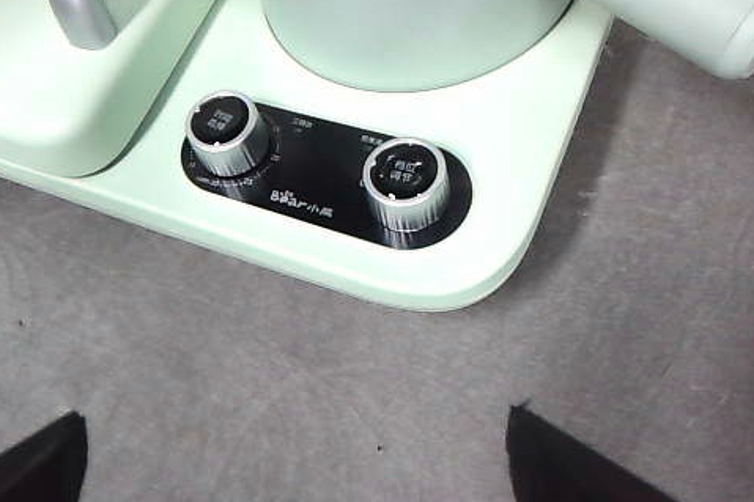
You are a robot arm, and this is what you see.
What's the horizontal offset of the pot handle @ (715, 13) from the tool tip in this view? A rough figure will do. Answer: About 14 cm to the right, I think.
Suppose you drive the end effector forward by 10 cm. Would you still come up short of the pot handle @ (715, 13)? (Y/N) Answer: Y
Would the jaws have to travel up or down in the wrist-cam image to be aimed directly at the pot handle @ (715, 13)? Answer: Go up to aim at the pot handle @ (715, 13).
